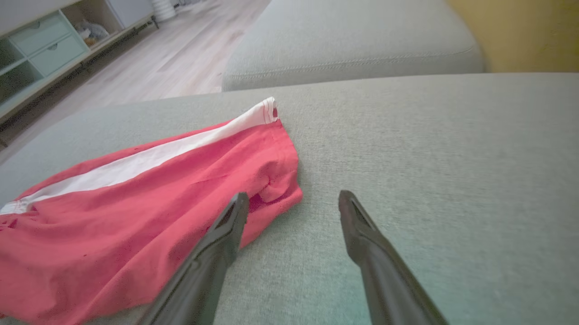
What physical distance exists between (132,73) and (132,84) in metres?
0.234

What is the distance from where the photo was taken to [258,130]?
23.3 cm

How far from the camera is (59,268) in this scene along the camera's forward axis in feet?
0.492

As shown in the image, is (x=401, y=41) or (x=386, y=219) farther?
(x=401, y=41)

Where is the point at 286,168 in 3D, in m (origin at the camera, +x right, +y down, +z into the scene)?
(-0.003, -0.010, 0.181)

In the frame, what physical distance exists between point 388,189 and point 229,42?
191.2 cm

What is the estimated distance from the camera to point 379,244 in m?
0.077

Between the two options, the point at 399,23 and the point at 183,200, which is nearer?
the point at 183,200

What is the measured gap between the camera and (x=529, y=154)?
0.176m

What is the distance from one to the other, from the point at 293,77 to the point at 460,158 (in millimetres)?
364

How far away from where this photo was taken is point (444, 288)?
130 millimetres

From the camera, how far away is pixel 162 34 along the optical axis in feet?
7.382

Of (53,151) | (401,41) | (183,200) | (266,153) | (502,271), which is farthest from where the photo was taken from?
(401,41)

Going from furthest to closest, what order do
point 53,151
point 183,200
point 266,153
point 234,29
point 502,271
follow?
point 234,29 > point 53,151 > point 266,153 > point 183,200 > point 502,271

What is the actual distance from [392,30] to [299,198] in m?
0.457

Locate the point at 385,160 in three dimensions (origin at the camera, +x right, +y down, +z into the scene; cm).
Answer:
(8.4, -1.8, 19.5)

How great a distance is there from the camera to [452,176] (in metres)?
0.175

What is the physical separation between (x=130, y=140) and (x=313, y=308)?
0.318 meters

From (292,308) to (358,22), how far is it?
1.843 feet

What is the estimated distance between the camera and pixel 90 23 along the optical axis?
1.929 meters

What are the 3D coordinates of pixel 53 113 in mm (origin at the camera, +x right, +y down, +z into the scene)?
(-1659, -473, 1489)

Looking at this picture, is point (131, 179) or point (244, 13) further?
point (244, 13)

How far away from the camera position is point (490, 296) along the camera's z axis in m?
0.123
